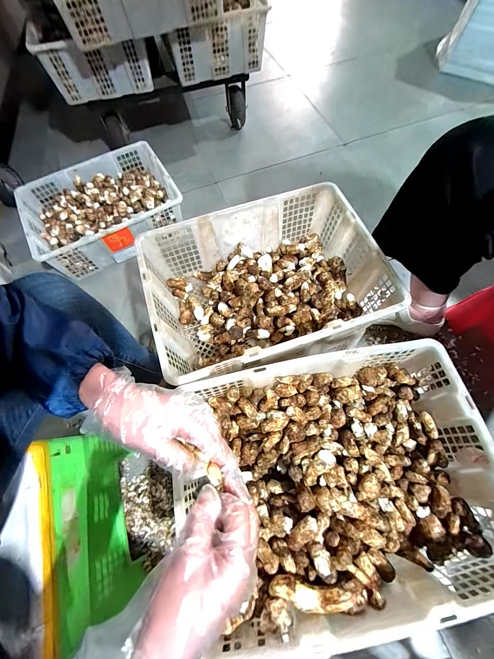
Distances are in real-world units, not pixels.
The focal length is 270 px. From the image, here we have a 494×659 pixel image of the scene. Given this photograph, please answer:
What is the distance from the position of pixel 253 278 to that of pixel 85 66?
0.925 metres

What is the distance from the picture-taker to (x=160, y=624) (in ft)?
0.631

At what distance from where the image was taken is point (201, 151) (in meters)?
1.188

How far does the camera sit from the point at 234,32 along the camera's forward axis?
2.661ft

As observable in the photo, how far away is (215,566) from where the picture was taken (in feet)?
0.703

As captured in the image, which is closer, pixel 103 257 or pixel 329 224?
pixel 329 224

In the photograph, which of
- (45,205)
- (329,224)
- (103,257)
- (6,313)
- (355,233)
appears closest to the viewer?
(6,313)

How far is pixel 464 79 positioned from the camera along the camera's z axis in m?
1.215

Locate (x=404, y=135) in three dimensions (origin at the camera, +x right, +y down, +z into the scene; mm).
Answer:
(638, -786, 1105)

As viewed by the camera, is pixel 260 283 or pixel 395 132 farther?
pixel 395 132

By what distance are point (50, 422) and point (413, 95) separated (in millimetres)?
1827

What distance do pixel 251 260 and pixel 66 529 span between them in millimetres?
649

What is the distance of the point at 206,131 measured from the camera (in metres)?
1.230

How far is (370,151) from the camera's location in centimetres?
108.2

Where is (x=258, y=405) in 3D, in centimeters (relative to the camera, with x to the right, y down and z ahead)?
(2.1, 13.9, 49.6)

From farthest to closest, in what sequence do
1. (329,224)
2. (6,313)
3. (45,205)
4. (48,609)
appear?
(45,205) → (329,224) → (48,609) → (6,313)

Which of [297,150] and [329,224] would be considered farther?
[297,150]

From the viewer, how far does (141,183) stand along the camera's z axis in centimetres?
100.1

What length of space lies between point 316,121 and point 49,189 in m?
1.095

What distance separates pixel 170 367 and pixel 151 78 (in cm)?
102.3

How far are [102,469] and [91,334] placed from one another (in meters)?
0.442

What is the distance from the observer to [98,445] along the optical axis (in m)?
0.611

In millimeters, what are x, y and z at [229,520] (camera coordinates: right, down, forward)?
(-15, 166, 237)
